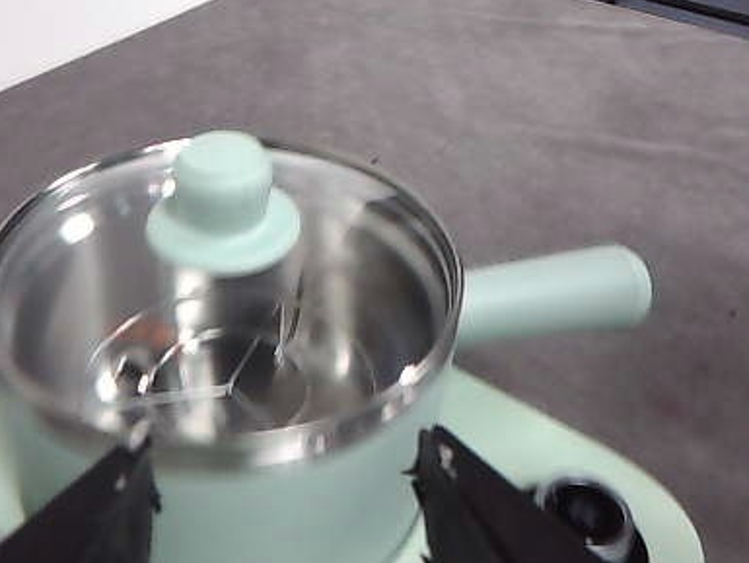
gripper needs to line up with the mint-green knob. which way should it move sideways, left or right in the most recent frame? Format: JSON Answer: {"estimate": "left"}
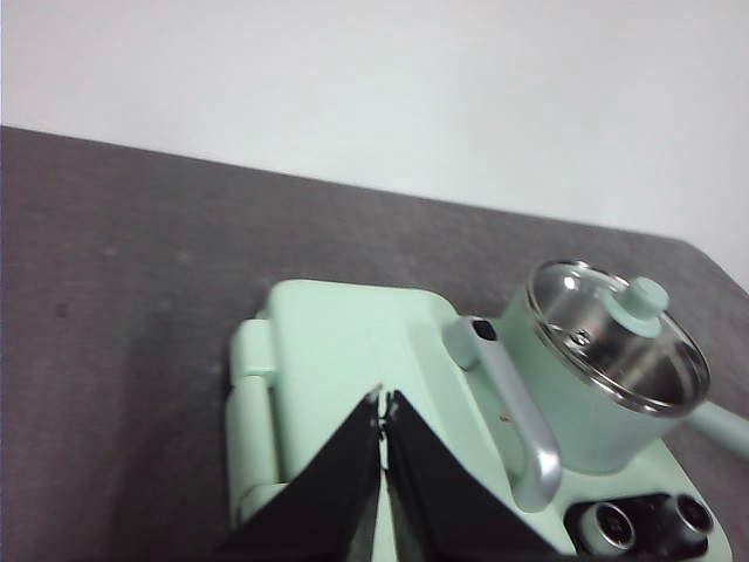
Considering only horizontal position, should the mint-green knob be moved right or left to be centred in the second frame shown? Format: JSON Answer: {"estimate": "left"}
